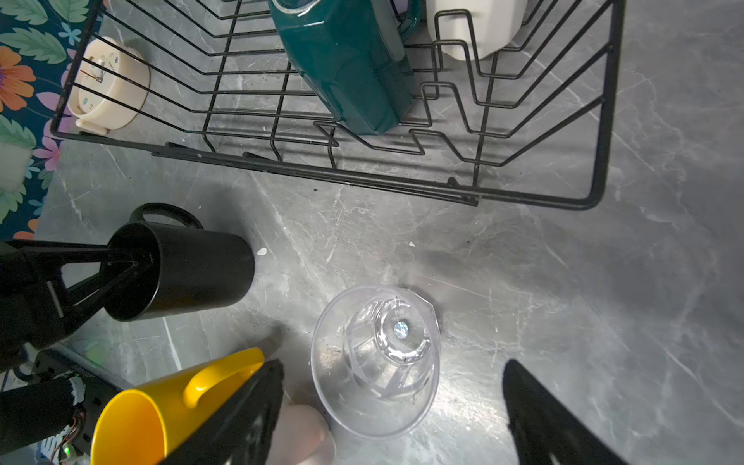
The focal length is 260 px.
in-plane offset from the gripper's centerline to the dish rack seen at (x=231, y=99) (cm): left 21.0 / up 7.1
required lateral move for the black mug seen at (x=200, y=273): left
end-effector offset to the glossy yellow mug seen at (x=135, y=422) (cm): left 21.1 / down 14.8 / forward 6.6
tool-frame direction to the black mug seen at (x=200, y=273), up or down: down
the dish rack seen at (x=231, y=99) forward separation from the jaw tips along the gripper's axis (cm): 32.6
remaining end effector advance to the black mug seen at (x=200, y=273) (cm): 13.5
